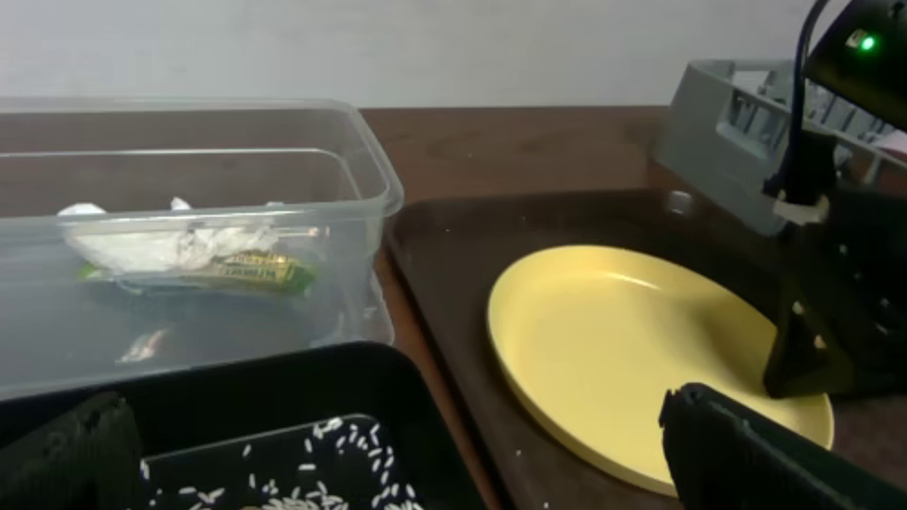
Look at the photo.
- From the wrist camera view, is the pale-yellow plate near (616, 328) on the gripper's left side?
- No.
- Quick one: depth of the pale-yellow plate near (616, 328)? Give it in mm.
- 366 mm.
